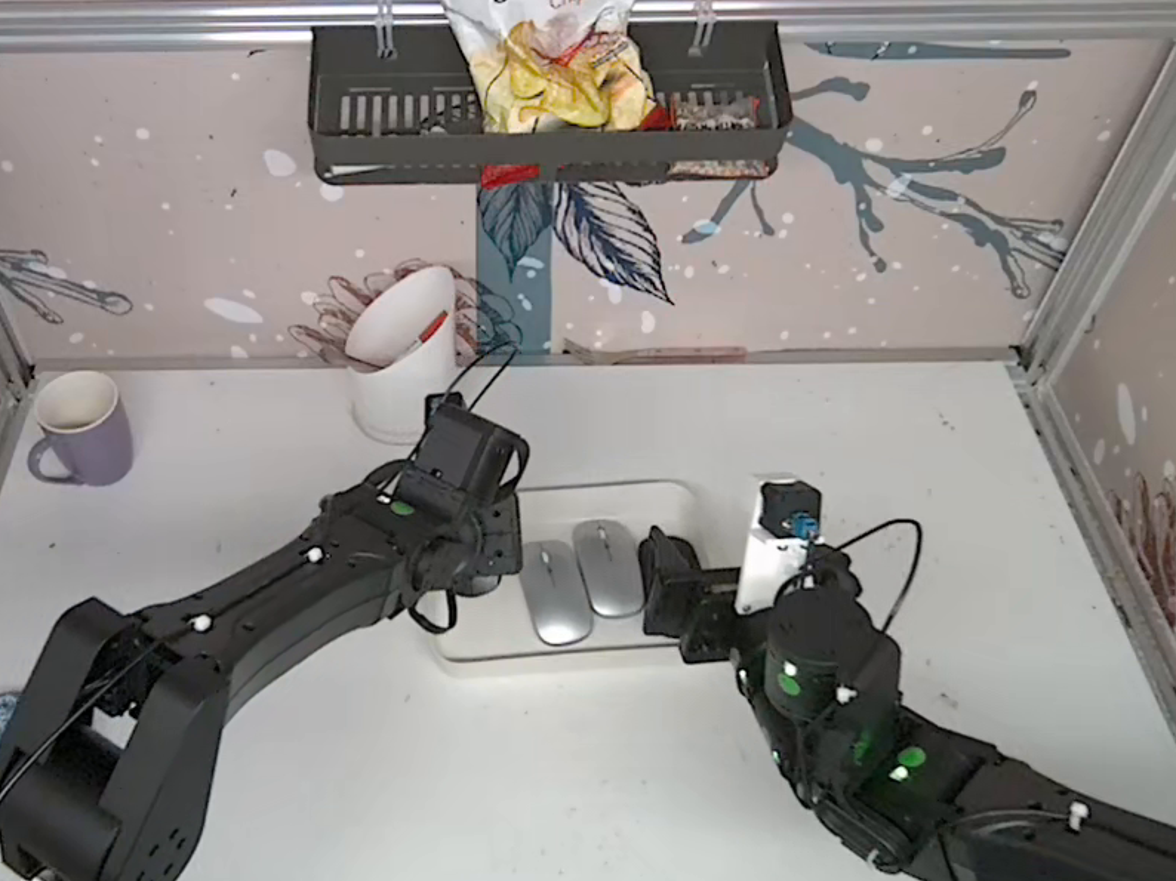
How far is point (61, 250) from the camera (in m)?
1.167
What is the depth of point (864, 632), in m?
0.599
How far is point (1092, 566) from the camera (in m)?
1.056
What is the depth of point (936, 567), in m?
1.050
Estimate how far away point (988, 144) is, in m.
1.104
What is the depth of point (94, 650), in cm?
50.8
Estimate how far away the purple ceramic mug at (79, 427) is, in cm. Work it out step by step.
Real span ≈ 11.5 cm
Opposite edges: (79, 370), (79, 484)
Span in pixels = 484 - 370 = 114 px
Focal length ≈ 1080 px
Depth = focal length × real span / span in pixels = 1080 × 11.5 / 114 = 108.9 cm
